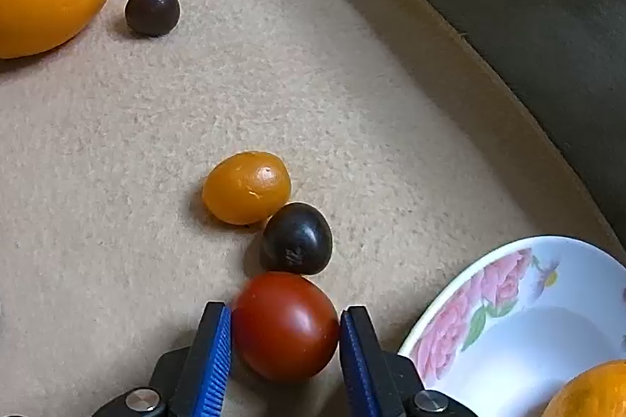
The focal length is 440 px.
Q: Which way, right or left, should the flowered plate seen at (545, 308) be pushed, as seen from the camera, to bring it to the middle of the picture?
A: Left.
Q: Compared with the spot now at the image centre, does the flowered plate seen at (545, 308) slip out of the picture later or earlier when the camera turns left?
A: Earlier.
